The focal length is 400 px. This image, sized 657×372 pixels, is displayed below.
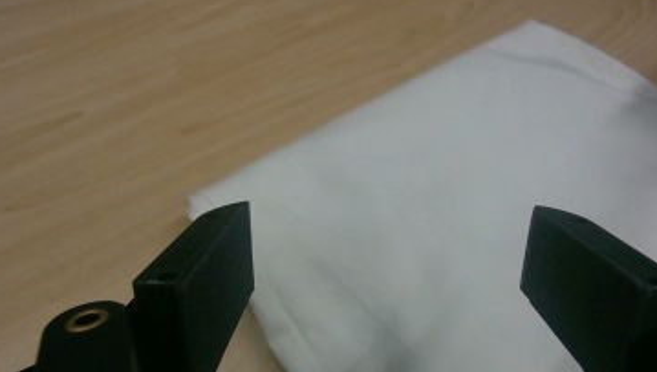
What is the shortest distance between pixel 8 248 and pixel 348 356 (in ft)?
0.520

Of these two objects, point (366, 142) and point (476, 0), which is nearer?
point (366, 142)

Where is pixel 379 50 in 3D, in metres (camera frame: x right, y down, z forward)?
(0.041, -0.107, 0.314)

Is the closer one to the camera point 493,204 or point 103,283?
point 103,283

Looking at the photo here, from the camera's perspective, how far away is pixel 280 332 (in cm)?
16.1

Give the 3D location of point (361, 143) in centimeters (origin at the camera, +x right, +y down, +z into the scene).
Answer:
(1.9, -2.4, 23.0)

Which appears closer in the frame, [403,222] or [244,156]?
[403,222]

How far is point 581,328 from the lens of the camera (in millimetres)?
76

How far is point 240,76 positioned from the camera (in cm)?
28.1

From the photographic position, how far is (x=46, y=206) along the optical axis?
0.200 meters

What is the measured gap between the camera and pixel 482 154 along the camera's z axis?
0.765 feet

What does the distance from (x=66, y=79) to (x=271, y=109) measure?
13.6cm

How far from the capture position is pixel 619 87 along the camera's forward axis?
0.957 feet

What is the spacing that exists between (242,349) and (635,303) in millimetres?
135

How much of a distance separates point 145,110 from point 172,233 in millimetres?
98

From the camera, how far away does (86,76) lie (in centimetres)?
27.2

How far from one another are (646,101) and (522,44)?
0.100 m

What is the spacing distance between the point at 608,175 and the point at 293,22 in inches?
10.19

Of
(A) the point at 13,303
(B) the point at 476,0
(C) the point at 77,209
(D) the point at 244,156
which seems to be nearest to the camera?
(A) the point at 13,303

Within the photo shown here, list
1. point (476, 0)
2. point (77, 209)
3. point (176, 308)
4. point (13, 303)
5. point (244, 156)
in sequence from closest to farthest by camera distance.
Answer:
point (176, 308)
point (13, 303)
point (77, 209)
point (244, 156)
point (476, 0)

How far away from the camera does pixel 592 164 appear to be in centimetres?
23.5

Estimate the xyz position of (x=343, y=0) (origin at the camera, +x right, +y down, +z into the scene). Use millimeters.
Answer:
(14, -169, 368)

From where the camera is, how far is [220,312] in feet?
0.263
